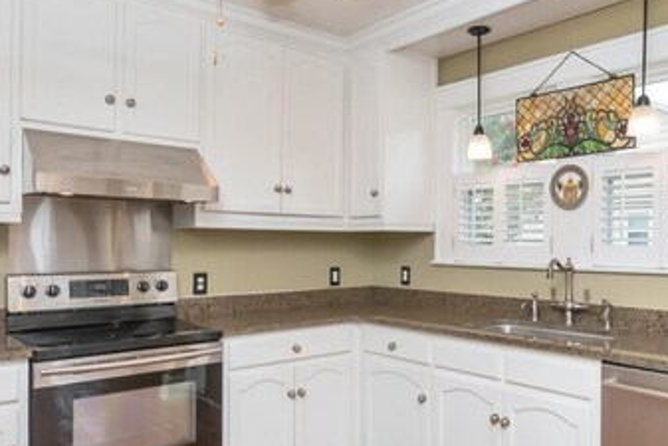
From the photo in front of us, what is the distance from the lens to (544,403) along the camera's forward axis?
7.43 ft

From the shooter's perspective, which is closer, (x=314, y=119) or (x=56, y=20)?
(x=56, y=20)

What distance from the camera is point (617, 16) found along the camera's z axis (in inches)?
107

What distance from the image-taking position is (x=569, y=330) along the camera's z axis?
8.89 ft

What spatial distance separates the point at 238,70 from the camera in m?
3.24

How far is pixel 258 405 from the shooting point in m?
2.88

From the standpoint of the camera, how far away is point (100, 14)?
283 centimetres

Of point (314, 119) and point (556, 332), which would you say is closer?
point (556, 332)

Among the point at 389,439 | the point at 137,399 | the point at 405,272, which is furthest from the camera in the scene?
the point at 405,272

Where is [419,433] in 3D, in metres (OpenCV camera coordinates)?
(0.43, 1.04, 2.84)

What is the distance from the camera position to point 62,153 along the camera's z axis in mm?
2630

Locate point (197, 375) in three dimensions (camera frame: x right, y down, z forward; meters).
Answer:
(-0.59, 0.68, 2.66)

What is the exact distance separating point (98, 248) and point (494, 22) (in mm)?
2261

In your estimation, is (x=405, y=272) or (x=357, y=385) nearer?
(x=357, y=385)

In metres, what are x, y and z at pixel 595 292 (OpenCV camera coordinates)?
(1.26, 0.34, 2.73)

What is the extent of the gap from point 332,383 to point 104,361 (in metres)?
1.19

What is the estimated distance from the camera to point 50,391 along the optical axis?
2.30 m

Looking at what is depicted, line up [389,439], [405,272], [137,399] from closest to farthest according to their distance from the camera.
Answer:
[137,399], [389,439], [405,272]

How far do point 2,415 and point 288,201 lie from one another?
1.68m

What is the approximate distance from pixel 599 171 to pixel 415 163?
1125mm

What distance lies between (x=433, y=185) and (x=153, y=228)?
1621mm

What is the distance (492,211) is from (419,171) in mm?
530

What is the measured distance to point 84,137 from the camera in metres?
2.78
